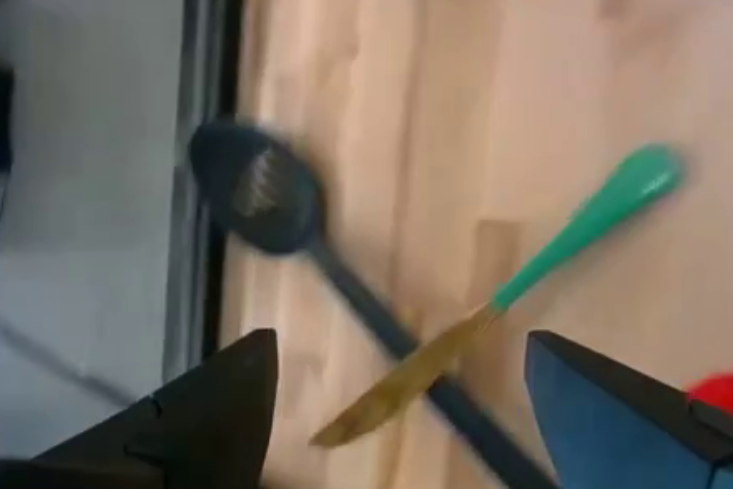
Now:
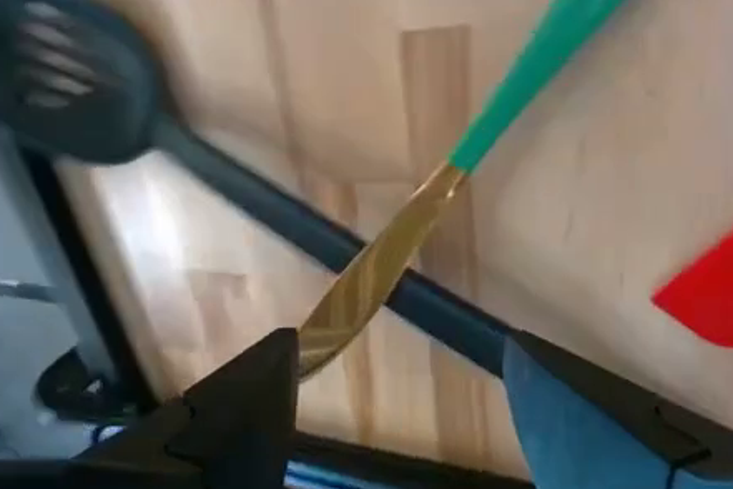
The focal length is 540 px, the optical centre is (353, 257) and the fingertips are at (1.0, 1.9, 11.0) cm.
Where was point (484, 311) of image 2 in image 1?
[495, 418]
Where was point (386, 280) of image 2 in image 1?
[427, 376]
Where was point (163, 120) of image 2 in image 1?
[315, 232]
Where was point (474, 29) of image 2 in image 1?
[527, 225]
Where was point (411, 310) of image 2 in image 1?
[443, 401]
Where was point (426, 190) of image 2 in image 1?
[473, 316]
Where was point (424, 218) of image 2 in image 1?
[465, 337]
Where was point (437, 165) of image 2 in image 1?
[484, 301]
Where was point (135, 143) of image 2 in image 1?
[295, 242]
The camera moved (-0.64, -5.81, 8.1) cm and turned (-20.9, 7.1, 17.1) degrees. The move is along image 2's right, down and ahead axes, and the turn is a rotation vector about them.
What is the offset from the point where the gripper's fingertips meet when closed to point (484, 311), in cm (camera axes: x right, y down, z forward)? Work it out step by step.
Same point in image 1: (495, 418)
Lens distortion: small
With the camera's turn undone = (495, 418) rotated by (20.9, -7.1, -17.1) degrees = (433, 181)
Disparity in y = 181 − 311 = -130 px
Pixels from centre = 181 − 257 = -76 px
Depth = (focal length × move down − pixels from centre × move ahead) ÷ disparity = (540 × (-5.81) − (-76) × 8.1) ÷ (-130) = (-3137.4 − (-615.6)) ÷ (-130) = -2521.8 ÷ (-130) = 19.4 cm
Right of the camera = (x − centre x) × depth ÷ focal length = (484 − 353) × 19.4 ÷ 540 = 4.7 cm
Down from the camera = (y − centre y) × depth ÷ focal length = (311 − 257) × 19.4 ÷ 540 = 1.9 cm
From the fingertips = (right, down, depth) − fingertips = (4.7, 1.9, 19.4) − (1.0, 1.9, 11.0) = (3.7, 0.0, 8.4) cm
Between the fingers? no
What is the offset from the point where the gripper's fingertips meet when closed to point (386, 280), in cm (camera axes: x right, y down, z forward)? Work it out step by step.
Same point in image 1: (427, 376)
Lens distortion: small
With the camera's turn undone = (427, 376) rotated by (20.9, -7.1, -17.1) degrees = (361, 162)
Disparity in y = 162 − 280 = -118 px
Pixels from centre = 162 − 257 = -95 px
Depth = (focal length × move down − pixels from centre × move ahead) ÷ disparity = (540 × (-5.81) − (-95) × 8.1) ÷ (-118) = (-3137.4 − (-769.5)) ÷ (-118) = -2367.9 ÷ (-118) = 20.1 cm
Right of the camera = (x − centre x) × depth ÷ focal length = (386 − 353) × 20.1 ÷ 540 = 1.2 cm
Down from the camera = (y − centre y) × depth ÷ focal length = (280 − 257) × 20.1 ÷ 540 = 0.9 cm
From the fingertips = (right, down, depth) − fingertips = (1.2, 0.9, 20.1) − (1.0, 1.9, 11.0) = (0.2, -1.0, 9.1) cm
Between the fingers? no
